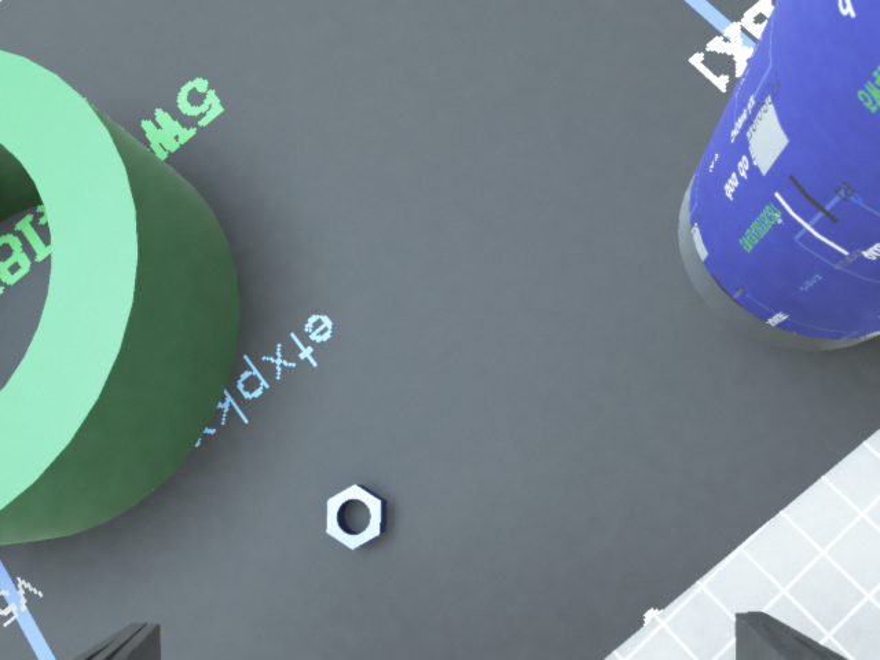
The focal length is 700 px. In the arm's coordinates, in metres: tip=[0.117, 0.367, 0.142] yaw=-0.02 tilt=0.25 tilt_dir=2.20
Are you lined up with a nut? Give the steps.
Nut: pixel (338, 516)
Spot straight below the gripper: (479, 594)
Gap right in the image ≈ -0.032 m
Gap up in the image ≈ 0.018 m
Image right, in the arm's axes = (cos(yaw), sin(yaw)) = (cos(-0.02), sin(-0.02)) = (1.000, -0.020)
Image up, in the arm's axes = (-sin(yaw), cos(yaw)) = (0.020, 1.000)
Move = gap right * image right + gap up * image up = -0.032 * (1.000, -0.020) + 0.018 * (0.020, 1.000) = (-0.032, 0.019) m
Target = tip + move = (0.117, 0.367) + (-0.032, 0.019) = (0.085, 0.386) m
Distance to move = sqrt((-0.032)^2 + 0.019^2) = 0.037 m
Lined up (within 0.02 m)? 0.037 >= 0.02, so no
